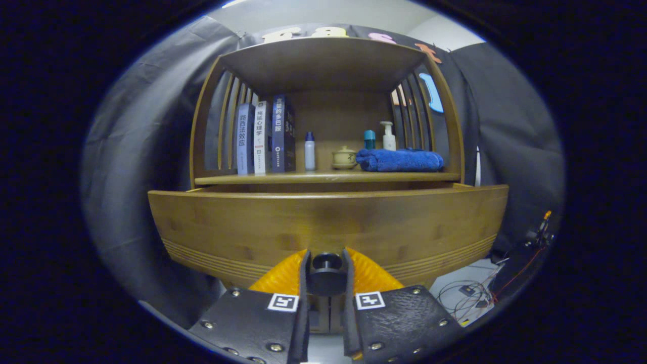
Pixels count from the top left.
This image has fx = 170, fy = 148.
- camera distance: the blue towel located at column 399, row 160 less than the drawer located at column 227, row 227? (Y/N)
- N.
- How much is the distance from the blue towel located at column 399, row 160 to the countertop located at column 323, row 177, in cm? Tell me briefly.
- About 17 centimetres.
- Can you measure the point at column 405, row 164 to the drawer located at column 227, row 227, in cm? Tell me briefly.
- Roughly 33 centimetres in a straight line.
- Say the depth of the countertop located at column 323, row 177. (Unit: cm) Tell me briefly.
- Around 25 centimetres.
